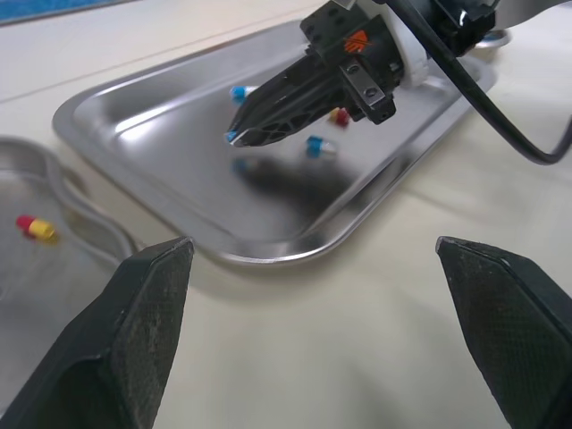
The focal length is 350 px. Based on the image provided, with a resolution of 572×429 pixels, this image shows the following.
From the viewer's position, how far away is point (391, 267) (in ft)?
0.55

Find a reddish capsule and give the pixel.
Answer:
(338, 116)

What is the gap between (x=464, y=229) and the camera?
188mm

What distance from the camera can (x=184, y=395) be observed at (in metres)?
0.12

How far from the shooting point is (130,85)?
24.3cm

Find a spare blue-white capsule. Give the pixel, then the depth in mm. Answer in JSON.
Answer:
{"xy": [318, 147], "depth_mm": 234}

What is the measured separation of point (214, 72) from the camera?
29.6 cm

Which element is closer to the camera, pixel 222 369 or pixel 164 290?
pixel 164 290

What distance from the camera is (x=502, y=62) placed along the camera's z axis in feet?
1.21

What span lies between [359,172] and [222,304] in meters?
0.12

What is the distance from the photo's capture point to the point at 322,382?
0.13 metres

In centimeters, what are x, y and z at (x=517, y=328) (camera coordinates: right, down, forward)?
(4.5, 2.3, 6.9)

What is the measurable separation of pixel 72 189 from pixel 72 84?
0.14 metres

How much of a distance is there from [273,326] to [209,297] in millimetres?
30

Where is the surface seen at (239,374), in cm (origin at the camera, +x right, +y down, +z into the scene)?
(-1.8, 5.8, 12.5)

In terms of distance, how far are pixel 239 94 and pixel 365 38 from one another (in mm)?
138

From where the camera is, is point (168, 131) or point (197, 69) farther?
point (197, 69)

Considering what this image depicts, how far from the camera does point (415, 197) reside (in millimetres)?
204

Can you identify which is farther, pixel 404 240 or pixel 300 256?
pixel 404 240
